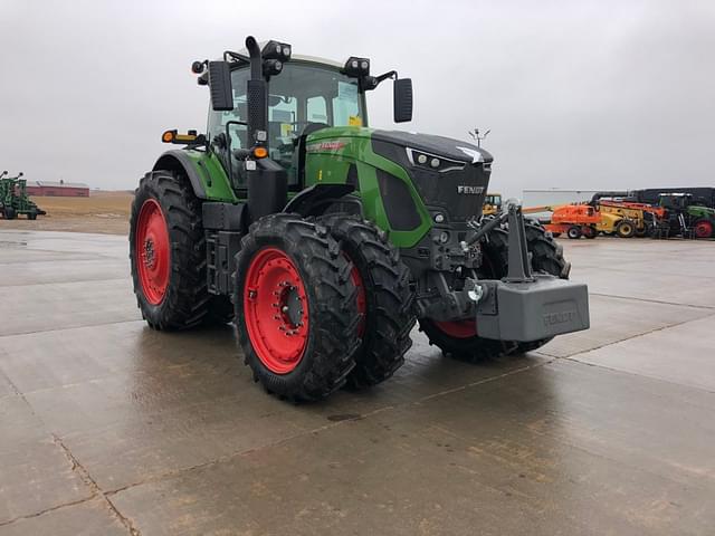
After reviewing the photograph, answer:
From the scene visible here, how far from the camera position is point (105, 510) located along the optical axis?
2.58 metres

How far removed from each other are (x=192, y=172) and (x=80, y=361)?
192 centimetres

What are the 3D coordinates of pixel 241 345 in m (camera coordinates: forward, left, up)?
(4.34, 0.83, -0.56)

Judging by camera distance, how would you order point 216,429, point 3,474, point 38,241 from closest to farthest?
point 3,474 → point 216,429 → point 38,241

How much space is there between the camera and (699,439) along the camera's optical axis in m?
3.49

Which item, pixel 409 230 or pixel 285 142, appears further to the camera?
pixel 285 142

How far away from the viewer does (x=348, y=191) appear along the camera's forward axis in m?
4.52

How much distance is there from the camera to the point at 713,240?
86.5 feet

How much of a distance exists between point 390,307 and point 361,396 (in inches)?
29.1

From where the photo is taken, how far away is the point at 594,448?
3.33 meters

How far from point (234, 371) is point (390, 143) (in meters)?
2.09

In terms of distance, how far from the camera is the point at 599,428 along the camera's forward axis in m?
3.64

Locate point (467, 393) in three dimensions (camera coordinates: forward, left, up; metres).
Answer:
(4.26, -0.77, -0.88)

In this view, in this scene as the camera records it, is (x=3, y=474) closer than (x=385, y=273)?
Yes

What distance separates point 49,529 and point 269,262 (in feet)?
7.20

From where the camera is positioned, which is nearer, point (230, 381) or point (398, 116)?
point (230, 381)

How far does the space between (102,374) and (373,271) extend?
229 cm

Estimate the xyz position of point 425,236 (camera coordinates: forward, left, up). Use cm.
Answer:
(420, -47, 22)

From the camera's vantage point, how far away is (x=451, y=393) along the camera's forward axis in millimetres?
4250

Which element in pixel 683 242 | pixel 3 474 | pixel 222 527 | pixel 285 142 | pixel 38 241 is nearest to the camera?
pixel 222 527

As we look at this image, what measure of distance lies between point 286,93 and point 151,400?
275cm

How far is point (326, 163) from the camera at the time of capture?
4645 mm

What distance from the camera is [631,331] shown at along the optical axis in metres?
6.46
